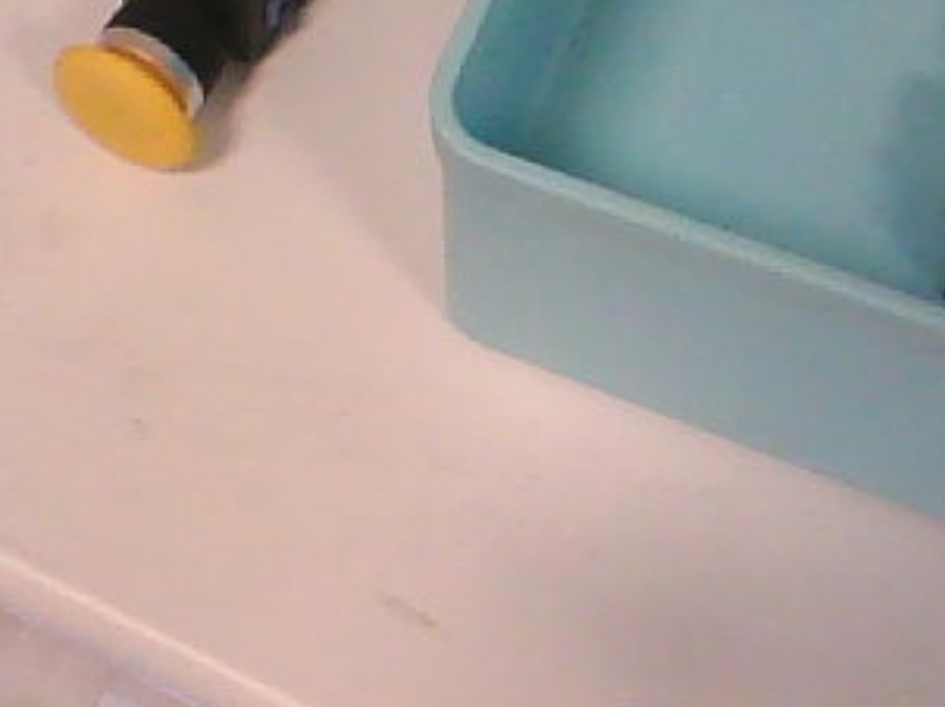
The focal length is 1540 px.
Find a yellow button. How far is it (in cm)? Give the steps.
Location: (114, 92)
Opposite edges: (71, 49), (183, 161)
Apparent size = √((183 − 71)² + (161 − 49)²) = 158 px
True size ≈ 3.7 cm
Depth = focal length × true size / apparent size = 1540 × 3.7 / 158 = 36.1 cm
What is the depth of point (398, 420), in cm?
36.6
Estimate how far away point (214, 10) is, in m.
0.373
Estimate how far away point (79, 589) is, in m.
0.355
